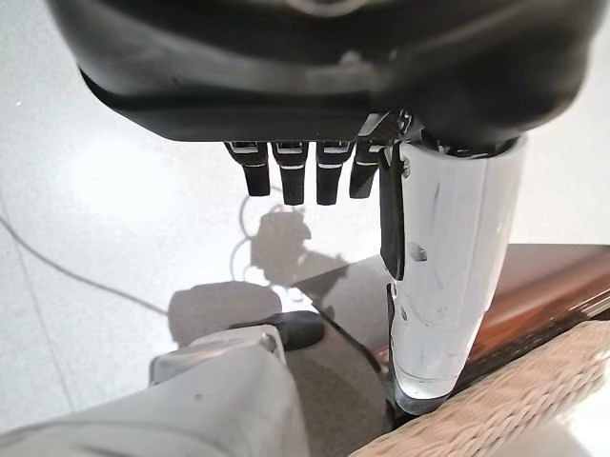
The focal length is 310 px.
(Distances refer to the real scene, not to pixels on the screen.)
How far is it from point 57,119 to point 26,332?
0.36m

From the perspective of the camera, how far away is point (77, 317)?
0.50 metres

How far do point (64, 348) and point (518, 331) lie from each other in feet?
2.04

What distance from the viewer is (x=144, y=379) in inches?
19.78

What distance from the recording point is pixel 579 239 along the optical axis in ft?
2.11

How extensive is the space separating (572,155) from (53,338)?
1.03 meters

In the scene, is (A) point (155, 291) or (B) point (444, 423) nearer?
(B) point (444, 423)

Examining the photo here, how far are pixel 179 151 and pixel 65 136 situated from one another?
0.19 meters

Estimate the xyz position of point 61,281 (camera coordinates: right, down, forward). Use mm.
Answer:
(-411, 96, 503)

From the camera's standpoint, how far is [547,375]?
0.641 ft

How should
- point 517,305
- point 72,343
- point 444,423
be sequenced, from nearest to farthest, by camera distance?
point 444,423, point 517,305, point 72,343

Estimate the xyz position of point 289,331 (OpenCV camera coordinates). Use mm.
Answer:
(-42, 187, 530)

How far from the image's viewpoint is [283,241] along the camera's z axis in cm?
57.3

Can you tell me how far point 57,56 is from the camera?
22.17 inches

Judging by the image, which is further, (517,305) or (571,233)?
(571,233)

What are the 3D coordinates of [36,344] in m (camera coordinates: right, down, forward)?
(-0.437, 0.192, 0.485)

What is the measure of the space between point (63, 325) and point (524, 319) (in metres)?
0.63

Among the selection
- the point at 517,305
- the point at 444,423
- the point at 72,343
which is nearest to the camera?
the point at 444,423

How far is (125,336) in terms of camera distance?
1.664ft

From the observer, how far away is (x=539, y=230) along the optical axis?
2.073 ft

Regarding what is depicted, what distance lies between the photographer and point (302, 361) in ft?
1.74

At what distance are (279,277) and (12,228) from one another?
442 mm

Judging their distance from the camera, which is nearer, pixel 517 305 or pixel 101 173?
pixel 517 305
